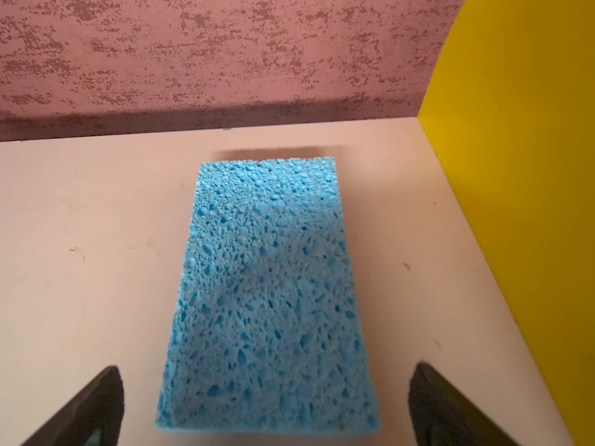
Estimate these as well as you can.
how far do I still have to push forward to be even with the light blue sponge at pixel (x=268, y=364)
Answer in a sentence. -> Projected onto the approach axis, the distance from the fingertips to the light blue sponge at pixel (x=268, y=364) comes to 1.7 cm.
